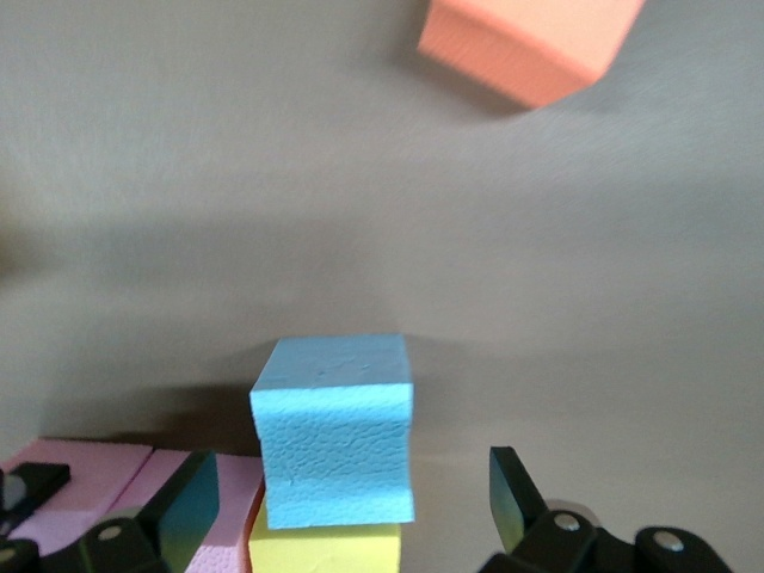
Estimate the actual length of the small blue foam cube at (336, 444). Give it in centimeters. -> roughly 8.0 cm
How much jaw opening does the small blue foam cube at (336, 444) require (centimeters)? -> roughly 5.5 cm
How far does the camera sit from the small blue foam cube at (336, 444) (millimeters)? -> roughly 168 mm
